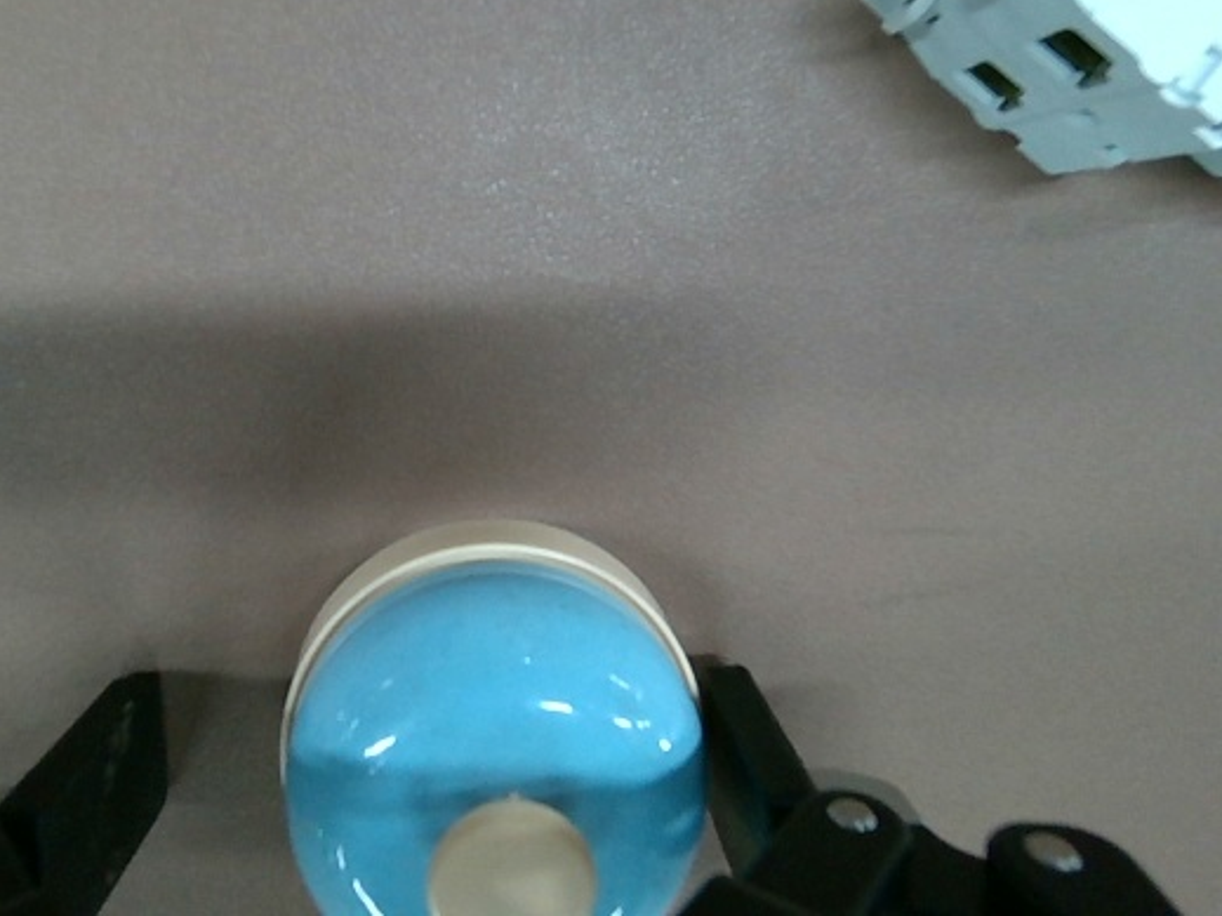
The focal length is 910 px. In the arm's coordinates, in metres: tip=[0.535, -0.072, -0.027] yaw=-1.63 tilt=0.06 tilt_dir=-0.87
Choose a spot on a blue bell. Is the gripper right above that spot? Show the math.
Blue bell: pixel (493, 731)
Where the gripper would land: (432, 686)
Gap right in the picture ≈ 0.009 m
Gap up in the picture ≈ 0.018 m (measured in the arm's xy plane; from this camera angle, the point appears below the landing spot)
Picture right, in the arm's axes = (cos(yaw), sin(yaw)) = (cos(-1.63), sin(-1.63)) = (-0.059, -0.998)
Picture up, in the arm's axes = (-sin(yaw), cos(yaw)) = (0.998, -0.059)
Move = gap right × picture right + gap up × picture up = 0.009 × (-0.059, -0.998) + 0.018 × (0.998, -0.059) = (0.017, -0.010) m
Target = tip + move = (0.535, -0.072) + (0.017, -0.010) = (0.552, -0.082) m
Length of the move = √(0.017² + (-0.010)²) = 0.01972 m
Lined up (within 0.02 m)? 0.01972 < 0.02, so yes
